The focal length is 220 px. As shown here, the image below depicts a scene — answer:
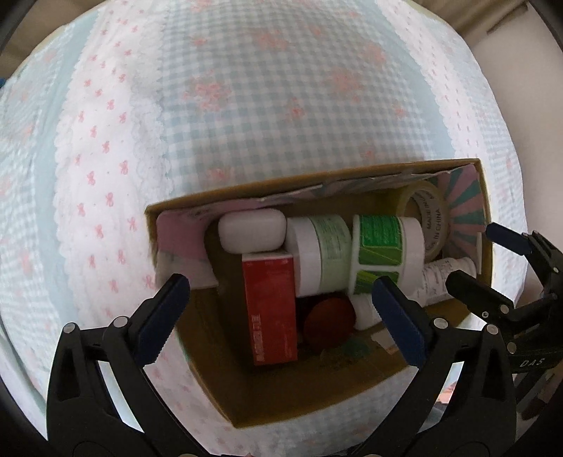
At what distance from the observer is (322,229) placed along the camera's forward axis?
16.9 cm

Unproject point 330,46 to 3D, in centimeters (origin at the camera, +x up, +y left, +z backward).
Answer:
(25.1, -7.0, -23.6)

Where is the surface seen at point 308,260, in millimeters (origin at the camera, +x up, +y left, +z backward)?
(-31, -19, -161)

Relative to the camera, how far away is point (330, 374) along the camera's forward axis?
5.96 inches

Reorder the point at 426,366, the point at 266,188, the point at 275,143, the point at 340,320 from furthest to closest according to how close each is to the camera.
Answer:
1. the point at 275,143
2. the point at 340,320
3. the point at 266,188
4. the point at 426,366

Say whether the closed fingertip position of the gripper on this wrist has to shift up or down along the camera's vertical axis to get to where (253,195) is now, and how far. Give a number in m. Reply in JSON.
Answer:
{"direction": "up", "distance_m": 0.049}

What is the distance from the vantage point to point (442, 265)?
189mm

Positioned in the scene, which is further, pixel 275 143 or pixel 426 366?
pixel 275 143

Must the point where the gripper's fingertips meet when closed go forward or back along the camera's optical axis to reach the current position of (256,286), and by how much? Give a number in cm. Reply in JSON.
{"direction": "forward", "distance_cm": 3.2}

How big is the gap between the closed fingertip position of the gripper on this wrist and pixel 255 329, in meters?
0.068

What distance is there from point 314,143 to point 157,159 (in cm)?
16.8

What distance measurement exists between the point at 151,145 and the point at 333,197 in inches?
7.80

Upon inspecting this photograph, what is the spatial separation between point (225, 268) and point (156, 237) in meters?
0.101

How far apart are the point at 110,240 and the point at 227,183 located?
0.476 feet

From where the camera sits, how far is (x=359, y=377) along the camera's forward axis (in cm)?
13.8

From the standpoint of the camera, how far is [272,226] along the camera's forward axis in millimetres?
164

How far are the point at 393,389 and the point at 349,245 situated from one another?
0.969ft

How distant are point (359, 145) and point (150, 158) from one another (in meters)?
0.235

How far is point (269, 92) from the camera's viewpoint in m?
0.217

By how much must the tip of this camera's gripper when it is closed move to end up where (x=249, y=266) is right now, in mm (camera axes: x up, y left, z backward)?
(-1, 25, -32)

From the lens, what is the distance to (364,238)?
0.532ft

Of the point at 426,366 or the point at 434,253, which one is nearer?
the point at 426,366

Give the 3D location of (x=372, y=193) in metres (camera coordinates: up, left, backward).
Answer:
(0.029, -0.099, -0.223)

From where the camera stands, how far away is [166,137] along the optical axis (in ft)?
0.633

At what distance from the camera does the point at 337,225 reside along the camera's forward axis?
0.565ft

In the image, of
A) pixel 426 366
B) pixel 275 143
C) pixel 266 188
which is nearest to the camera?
pixel 426 366
